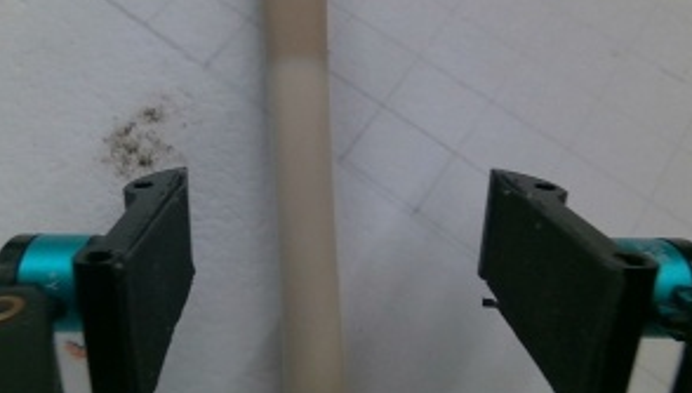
what's the gap in depth from pixel <679, 307> to pixel <269, 285>
Reply in plain English.
Answer:
Roughly 5.2 centimeters.
Distance, pixel <81, 109> to pixel <269, 285>? Reply in plain English.
Answer:
Roughly 7.3 centimeters.
Pixel <213, 269> and pixel <502, 102>: which one is nearer to the camera? Reply in plain English.
Answer:
Going with pixel <213, 269>.
Give the 3D distance separating pixel <213, 269> and pixel <502, 102>. Reply in plain English.
Answer:
About 9.3 centimeters, straight-line.
